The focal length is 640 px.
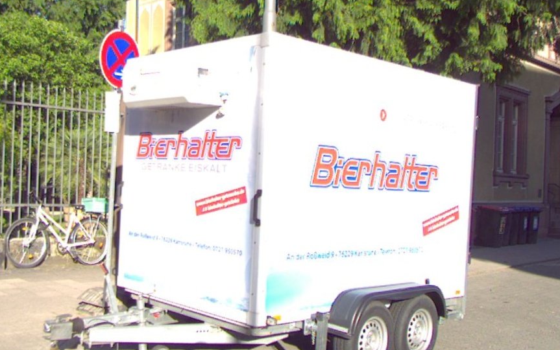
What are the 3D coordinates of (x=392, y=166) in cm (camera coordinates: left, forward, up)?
(-93, 583, 7)

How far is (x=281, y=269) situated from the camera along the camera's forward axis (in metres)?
4.80

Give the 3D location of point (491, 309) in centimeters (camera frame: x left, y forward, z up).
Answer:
(-261, 881, -165)

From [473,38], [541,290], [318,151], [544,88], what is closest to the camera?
[318,151]

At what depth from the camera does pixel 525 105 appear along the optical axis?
22.6 meters

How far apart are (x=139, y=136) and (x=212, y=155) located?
0.99 metres

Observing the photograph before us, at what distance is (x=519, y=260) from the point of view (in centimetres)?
1469

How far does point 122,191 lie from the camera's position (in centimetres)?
578

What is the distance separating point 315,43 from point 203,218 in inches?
60.5

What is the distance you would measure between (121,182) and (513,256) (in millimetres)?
11691

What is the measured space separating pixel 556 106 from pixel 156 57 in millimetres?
21816

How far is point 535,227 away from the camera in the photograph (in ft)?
68.1

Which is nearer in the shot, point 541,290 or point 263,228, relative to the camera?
point 263,228

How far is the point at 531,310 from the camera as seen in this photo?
8.95m

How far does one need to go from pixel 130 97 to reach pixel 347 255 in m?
2.15

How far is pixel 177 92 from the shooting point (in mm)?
4777

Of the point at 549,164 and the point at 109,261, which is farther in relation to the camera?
the point at 549,164

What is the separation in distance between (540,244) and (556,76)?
7904mm

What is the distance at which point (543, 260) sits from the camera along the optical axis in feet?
49.9

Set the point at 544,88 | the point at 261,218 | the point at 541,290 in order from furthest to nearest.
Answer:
the point at 544,88, the point at 541,290, the point at 261,218

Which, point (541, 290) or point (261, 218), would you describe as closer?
point (261, 218)

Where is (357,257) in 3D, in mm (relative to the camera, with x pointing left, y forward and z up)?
(-599, 5467, -653)

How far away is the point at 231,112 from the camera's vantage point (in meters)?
4.93
